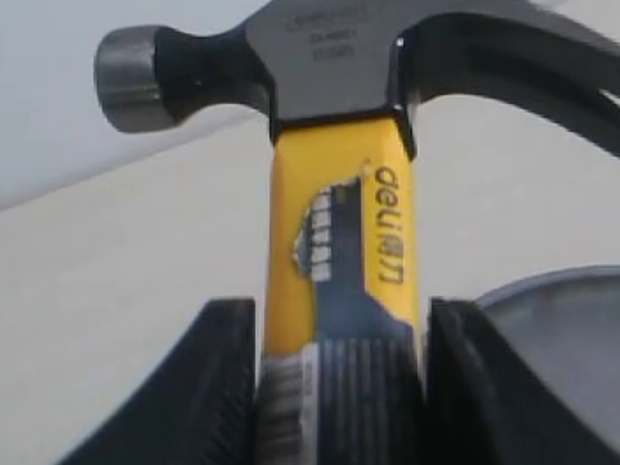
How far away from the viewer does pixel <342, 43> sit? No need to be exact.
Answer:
Maybe 0.13m.
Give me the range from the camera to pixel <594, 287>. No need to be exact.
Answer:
Approximately 0.32m.
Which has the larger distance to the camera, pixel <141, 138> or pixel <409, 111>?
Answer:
Pixel <141, 138> is farther.
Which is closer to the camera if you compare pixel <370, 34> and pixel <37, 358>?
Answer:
It's pixel <370, 34>.
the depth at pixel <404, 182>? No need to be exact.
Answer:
It's 0.11m away.
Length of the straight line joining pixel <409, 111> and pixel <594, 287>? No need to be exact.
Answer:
Somewhere around 0.22m.
